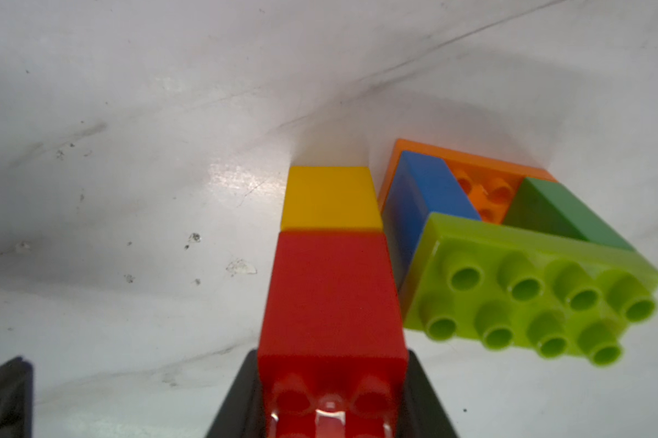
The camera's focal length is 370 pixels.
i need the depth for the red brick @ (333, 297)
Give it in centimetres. Somewhere near 8.5 centimetres.
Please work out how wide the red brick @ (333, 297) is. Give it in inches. I'd say 1.2 inches.
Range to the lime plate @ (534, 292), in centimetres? Roughly 9.4 centimetres from the viewpoint.
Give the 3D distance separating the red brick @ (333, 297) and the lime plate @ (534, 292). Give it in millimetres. The distance is about 52 millimetres.
